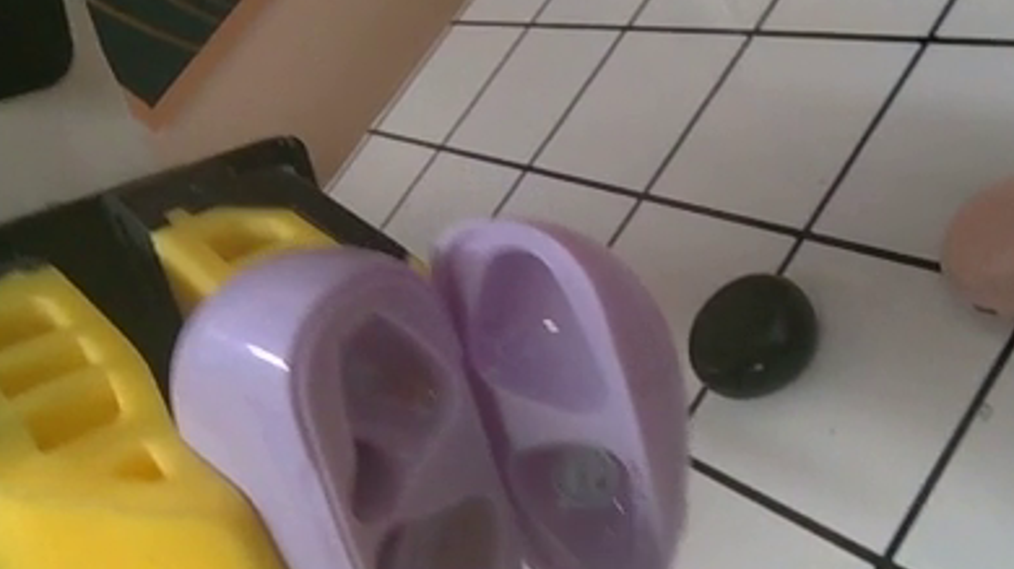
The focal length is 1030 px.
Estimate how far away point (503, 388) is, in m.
0.102
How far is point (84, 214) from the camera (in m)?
0.161
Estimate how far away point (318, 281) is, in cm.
9.4
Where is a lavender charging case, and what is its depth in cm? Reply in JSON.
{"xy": [477, 422], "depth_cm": 10.4}
